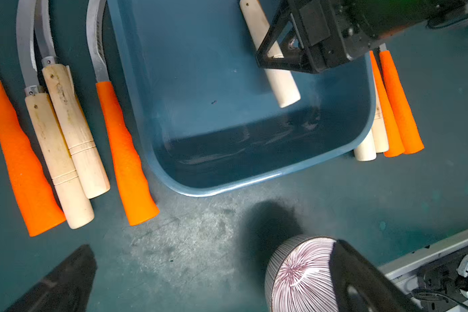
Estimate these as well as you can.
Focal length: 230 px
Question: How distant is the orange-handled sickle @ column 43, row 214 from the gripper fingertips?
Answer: 195 millimetres.

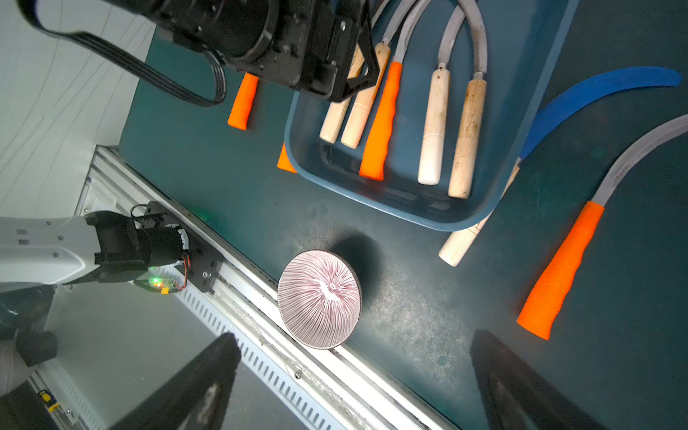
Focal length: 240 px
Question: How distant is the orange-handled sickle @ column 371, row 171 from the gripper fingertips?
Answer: 242 millimetres.

